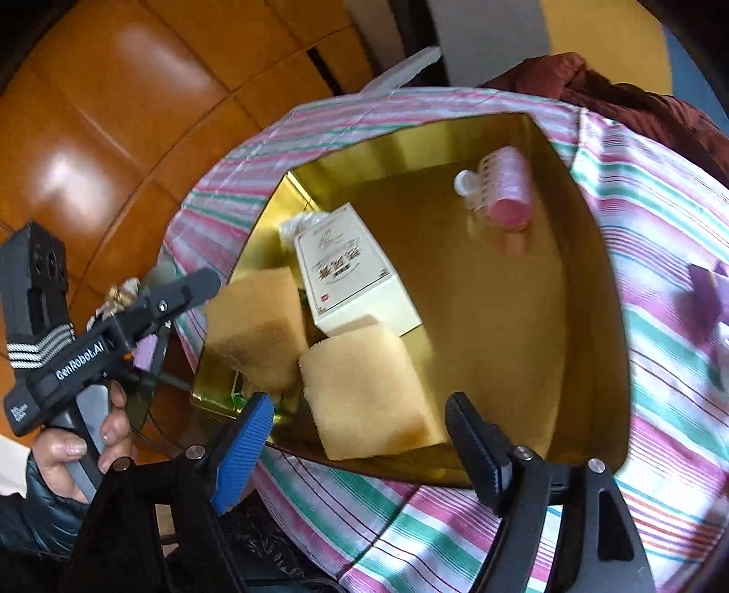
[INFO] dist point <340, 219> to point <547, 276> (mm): 153
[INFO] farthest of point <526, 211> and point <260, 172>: point <260, 172>
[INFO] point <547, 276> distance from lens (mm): 159
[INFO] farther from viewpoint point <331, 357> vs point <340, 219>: point <340, 219>
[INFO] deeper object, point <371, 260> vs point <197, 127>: point <197, 127>
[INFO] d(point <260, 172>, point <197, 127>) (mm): 475
